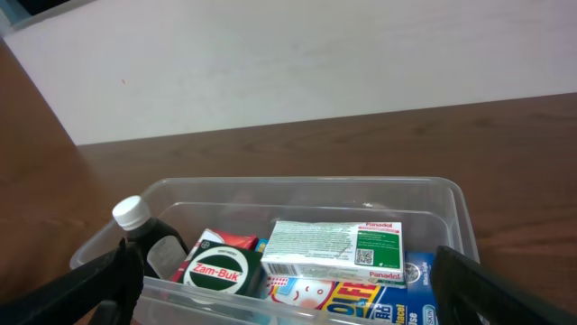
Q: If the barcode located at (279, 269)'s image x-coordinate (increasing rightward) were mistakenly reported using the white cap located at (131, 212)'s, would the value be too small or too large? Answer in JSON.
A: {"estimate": "too small"}
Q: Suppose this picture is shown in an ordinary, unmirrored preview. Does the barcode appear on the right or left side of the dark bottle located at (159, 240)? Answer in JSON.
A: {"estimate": "right"}
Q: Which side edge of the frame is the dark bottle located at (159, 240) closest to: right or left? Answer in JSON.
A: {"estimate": "left"}
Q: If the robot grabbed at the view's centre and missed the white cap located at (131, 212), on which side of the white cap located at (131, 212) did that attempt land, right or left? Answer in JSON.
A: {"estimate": "right"}
